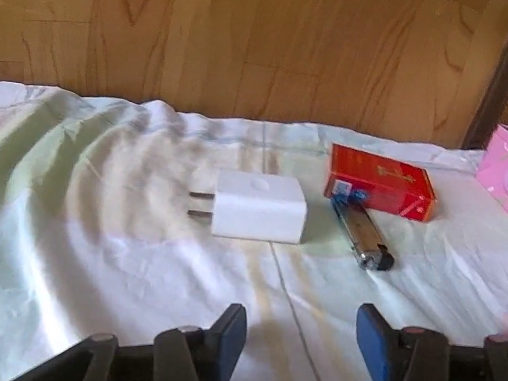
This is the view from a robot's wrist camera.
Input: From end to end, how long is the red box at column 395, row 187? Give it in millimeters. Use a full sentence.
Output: The physical length of the red box at column 395, row 187 comes to roughly 87 mm.
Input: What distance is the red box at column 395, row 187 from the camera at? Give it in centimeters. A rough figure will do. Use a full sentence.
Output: From the viewpoint of this photo, the red box at column 395, row 187 is 30 cm away.
